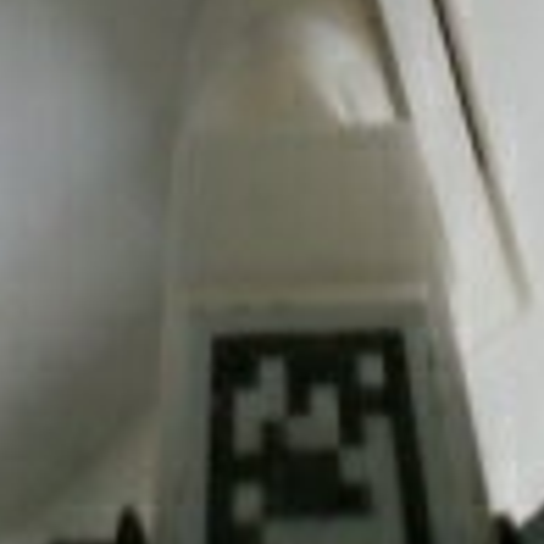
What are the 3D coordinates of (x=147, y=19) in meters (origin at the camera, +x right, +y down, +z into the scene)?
(-0.021, -0.024, 0.147)

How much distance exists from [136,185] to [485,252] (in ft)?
0.201

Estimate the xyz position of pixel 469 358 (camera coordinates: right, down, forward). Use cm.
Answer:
(3.0, 0.7, 13.4)

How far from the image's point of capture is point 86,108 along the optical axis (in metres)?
0.150

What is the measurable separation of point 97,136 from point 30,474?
4.1 cm

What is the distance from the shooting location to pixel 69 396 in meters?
0.164

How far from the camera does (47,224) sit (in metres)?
0.156

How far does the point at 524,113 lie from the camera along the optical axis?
0.125 metres

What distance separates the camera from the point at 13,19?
5.74 inches

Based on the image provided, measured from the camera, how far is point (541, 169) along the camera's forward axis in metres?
0.127

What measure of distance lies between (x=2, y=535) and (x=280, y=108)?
0.082m

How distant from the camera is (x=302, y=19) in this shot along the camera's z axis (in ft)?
0.415

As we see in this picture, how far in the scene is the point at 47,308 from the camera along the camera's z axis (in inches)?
6.29

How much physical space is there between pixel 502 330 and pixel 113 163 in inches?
2.65

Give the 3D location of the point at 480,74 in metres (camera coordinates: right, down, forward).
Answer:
(0.029, -0.016, 0.123)

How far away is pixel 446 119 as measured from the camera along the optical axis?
124mm
